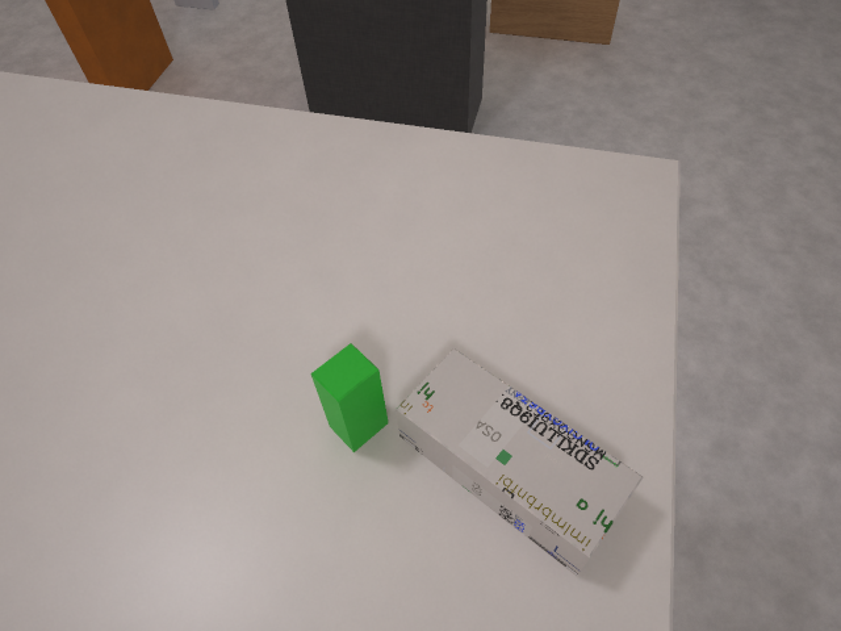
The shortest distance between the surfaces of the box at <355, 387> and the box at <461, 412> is 10 millimeters.
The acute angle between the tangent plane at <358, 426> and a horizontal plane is 90°.
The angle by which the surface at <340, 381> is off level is 0°.
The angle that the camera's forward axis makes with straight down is 35°.
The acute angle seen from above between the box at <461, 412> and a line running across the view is 40°.
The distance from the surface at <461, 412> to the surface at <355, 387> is 53 millimeters.
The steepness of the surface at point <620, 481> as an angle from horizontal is 0°.
